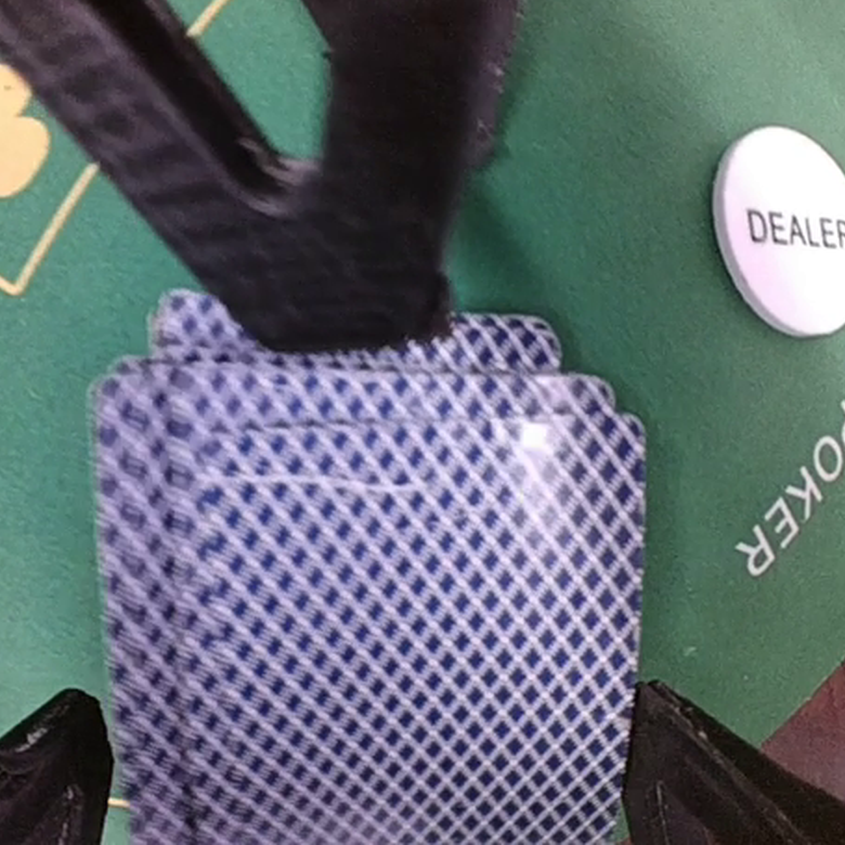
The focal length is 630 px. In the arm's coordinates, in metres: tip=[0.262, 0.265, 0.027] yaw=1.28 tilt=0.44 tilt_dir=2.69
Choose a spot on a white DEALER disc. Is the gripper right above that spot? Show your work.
White DEALER disc: pixel (793, 236)
Where the gripper would land: (358, 695)
Error right in the image ≈ 0.096 m
Error up in the image ≈ 0.087 m
Image right, in the arm's axes = (cos(yaw), sin(yaw)) = (cos(1.28), sin(1.28)) = (0.287, 0.958)
Image up, in the arm's axes = (-sin(yaw), cos(yaw)) = (-0.958, 0.287)
Move = error right × image right + error up × image up = 0.096 × (0.287, 0.958) + 0.087 × (-0.958, 0.287) = (-0.056, 0.117) m
New position = tip + move = (0.262, 0.265) + (-0.056, 0.117) = (0.206, 0.382) m
Length of the move = √((-0.056)² + 0.117²) = 0.130 m
Lined up (within 0.02 m)? 0.130 ≥ 0.02, so no
